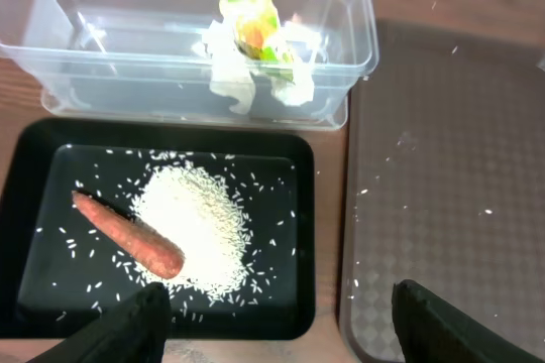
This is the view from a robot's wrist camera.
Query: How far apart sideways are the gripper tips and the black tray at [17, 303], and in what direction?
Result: Estimate: 9.1 inches left.
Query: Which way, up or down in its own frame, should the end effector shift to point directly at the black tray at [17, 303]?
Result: It's down in the gripper's frame.
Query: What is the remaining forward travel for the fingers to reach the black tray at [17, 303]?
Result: 5.5 inches ahead.
